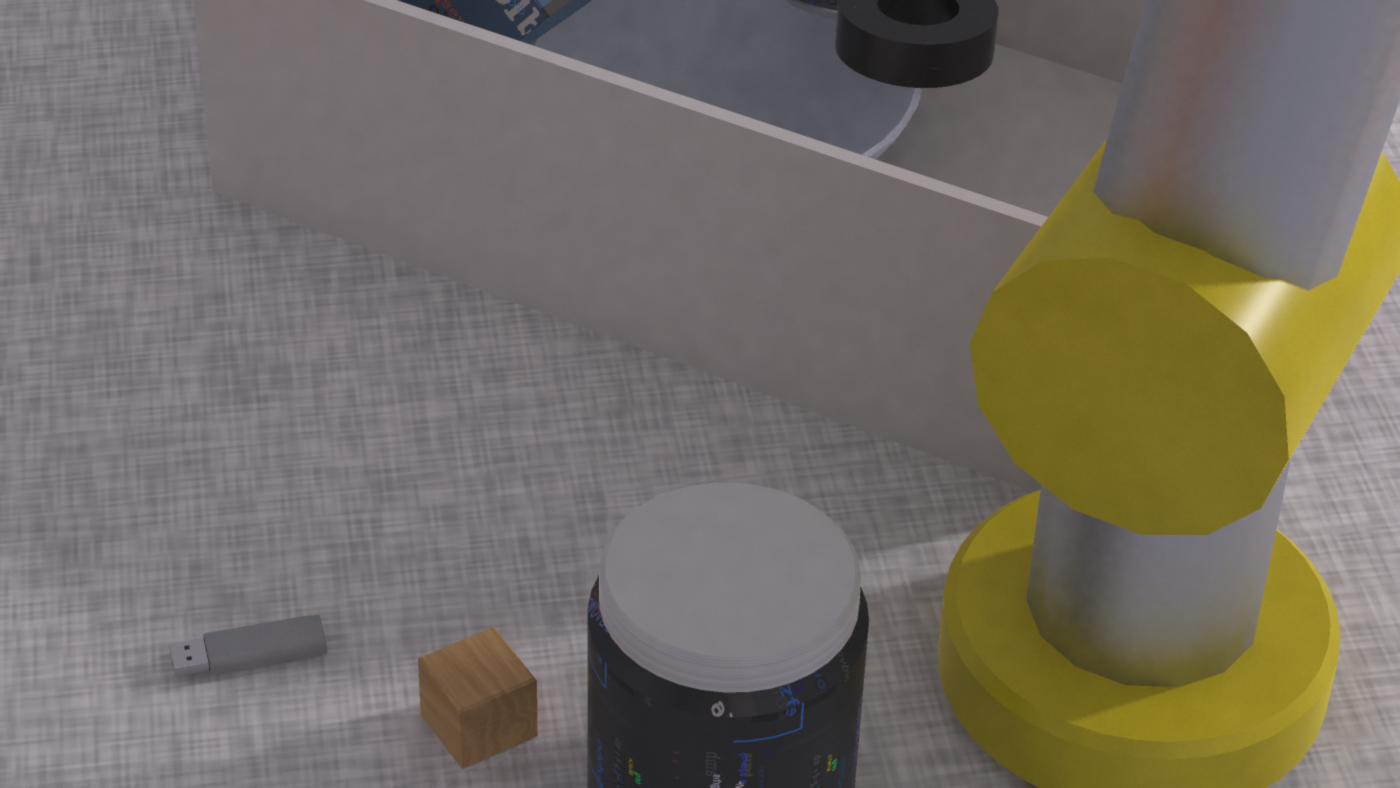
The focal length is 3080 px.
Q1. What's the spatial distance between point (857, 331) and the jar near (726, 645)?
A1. A straight line from point (857, 331) to the jar near (726, 645) would be 240 mm long.

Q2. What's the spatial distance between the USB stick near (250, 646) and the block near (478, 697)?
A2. A straight line from the USB stick near (250, 646) to the block near (478, 697) would be 93 mm long.

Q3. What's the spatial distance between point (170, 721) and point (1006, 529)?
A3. A straight line from point (170, 721) to point (1006, 529) would be 292 mm long.

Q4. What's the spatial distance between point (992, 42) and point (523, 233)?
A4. A straight line from point (992, 42) to point (523, 233) would be 196 mm long.

